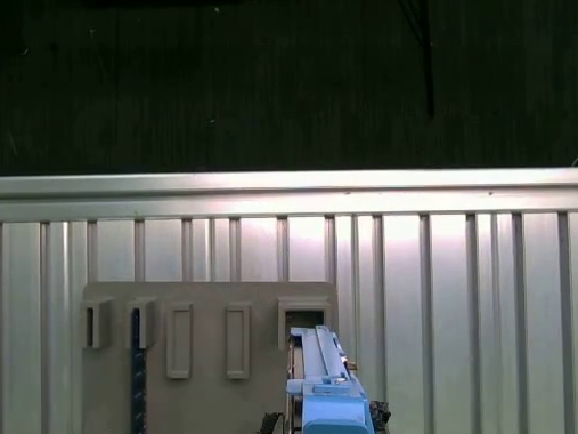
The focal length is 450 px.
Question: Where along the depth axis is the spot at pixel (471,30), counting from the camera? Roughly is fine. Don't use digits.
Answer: One hundred twenty-five centimetres.

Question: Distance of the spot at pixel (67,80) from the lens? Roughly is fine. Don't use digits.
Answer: One hundred twenty-three centimetres.

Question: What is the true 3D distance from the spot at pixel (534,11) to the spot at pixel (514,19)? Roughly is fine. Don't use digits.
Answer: Six centimetres.

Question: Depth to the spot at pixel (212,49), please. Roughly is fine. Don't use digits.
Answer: One hundred twenty-four centimetres.

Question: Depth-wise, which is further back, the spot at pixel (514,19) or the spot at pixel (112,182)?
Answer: The spot at pixel (514,19).

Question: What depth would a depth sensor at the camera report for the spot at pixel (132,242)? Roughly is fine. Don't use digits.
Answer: Thirty-seven centimetres.

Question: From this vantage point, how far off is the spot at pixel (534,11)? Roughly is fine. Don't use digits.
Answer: One hundred twenty-six centimetres.

